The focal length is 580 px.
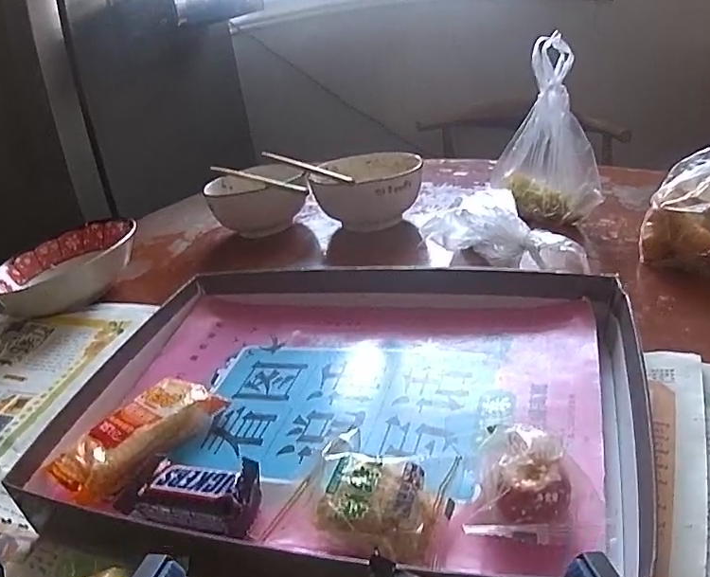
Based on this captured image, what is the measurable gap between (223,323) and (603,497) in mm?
287

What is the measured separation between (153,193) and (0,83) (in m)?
0.405

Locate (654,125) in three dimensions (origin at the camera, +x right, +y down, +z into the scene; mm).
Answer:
(679, -409, 1193)

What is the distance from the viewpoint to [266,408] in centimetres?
32.1

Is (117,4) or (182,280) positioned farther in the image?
(117,4)

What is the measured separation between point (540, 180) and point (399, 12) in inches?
36.98

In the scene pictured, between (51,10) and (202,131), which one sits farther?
(202,131)

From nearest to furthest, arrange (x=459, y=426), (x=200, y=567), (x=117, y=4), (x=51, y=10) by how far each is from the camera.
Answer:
(x=200, y=567) → (x=459, y=426) → (x=51, y=10) → (x=117, y=4)

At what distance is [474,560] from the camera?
0.204 meters

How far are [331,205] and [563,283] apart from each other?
0.882 ft

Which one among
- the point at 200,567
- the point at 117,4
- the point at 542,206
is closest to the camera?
the point at 200,567

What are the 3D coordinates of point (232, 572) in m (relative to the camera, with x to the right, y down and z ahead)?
(-0.052, 0.114, 0.213)

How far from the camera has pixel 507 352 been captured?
1.086ft

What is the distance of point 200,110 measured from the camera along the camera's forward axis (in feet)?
4.226

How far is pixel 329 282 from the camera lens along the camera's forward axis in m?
0.407

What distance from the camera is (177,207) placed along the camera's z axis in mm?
800

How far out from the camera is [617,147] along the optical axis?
123.7 centimetres

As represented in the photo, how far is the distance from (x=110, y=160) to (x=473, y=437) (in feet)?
3.188

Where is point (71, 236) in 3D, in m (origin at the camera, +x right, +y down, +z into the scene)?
(-0.328, -0.073, 0.623)

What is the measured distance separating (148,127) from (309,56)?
476 millimetres

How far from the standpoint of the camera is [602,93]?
121.2 centimetres

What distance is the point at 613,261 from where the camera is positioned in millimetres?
458

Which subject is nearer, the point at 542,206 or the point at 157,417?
the point at 157,417
